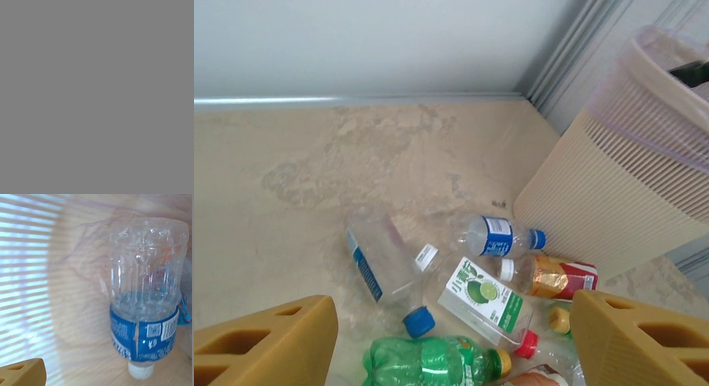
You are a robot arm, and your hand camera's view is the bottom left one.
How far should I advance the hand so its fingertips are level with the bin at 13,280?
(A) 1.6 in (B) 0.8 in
A
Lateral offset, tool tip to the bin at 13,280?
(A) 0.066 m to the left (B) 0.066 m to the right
A
